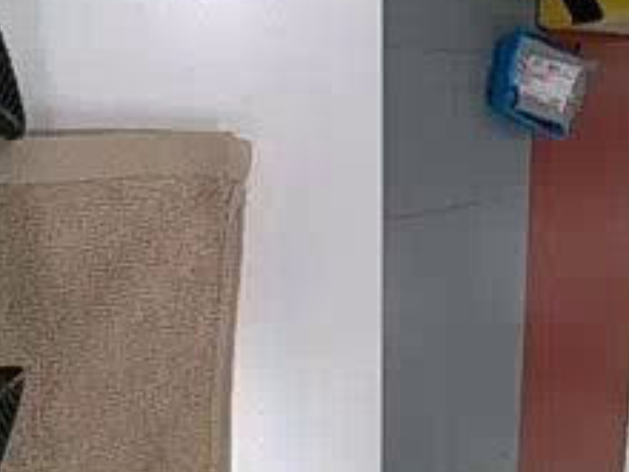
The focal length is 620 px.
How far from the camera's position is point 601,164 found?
2.249m

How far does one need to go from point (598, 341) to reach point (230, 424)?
2.419m

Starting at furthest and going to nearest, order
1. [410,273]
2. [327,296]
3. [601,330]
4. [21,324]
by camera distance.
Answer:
1. [601,330]
2. [410,273]
3. [327,296]
4. [21,324]

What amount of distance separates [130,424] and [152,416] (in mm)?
11

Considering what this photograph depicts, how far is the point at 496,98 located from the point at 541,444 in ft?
4.042

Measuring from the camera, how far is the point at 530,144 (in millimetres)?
1933

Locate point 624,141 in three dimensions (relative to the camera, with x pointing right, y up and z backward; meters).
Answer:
(1.105, 0.338, -2.347)

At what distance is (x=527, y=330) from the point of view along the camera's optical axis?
2.050 metres

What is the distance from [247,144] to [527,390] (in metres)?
2.039

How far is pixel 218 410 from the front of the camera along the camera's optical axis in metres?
0.278

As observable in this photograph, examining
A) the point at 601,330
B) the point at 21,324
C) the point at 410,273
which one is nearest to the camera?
the point at 21,324

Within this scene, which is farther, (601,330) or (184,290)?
(601,330)

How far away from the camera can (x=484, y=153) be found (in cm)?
177.7

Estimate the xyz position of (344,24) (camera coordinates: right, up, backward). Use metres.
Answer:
(0.013, 0.101, -0.301)

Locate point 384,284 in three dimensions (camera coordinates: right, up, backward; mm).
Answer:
(169, -121, -1562)

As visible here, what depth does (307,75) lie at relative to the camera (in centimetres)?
29.3

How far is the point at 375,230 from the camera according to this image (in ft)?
1.084

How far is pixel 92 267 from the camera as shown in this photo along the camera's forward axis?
230mm

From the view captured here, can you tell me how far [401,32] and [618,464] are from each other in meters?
2.155

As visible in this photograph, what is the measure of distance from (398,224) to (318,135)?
1290 millimetres

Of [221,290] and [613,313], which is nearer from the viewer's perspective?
[221,290]

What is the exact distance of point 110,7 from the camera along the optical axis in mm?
234
